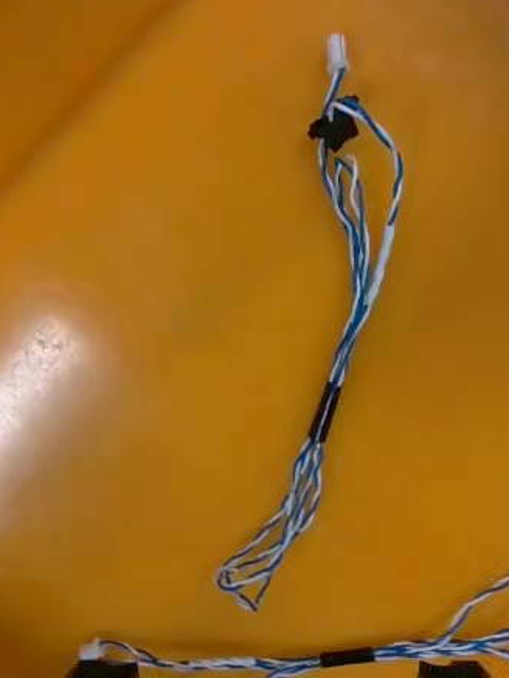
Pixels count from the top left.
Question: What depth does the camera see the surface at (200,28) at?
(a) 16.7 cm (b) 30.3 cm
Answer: a

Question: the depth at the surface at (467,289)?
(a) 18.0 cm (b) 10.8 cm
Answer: a

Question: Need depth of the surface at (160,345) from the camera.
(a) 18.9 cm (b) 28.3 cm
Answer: a

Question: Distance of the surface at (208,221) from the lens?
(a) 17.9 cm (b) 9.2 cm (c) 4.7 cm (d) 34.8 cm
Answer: a

